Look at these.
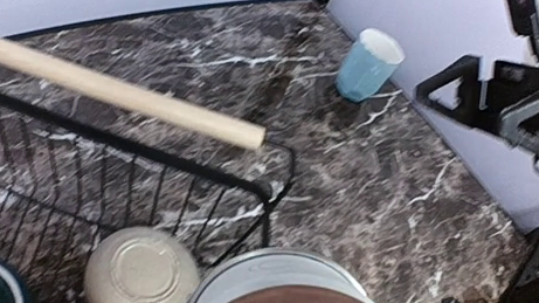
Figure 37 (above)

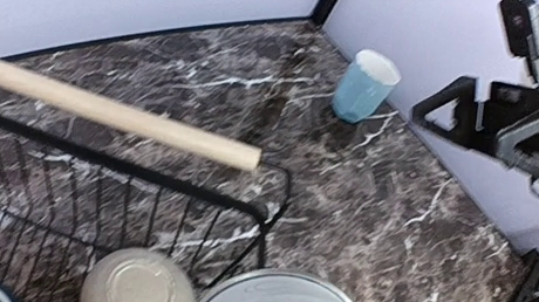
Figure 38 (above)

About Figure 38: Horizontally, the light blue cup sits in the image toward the right.
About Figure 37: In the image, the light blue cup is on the right.
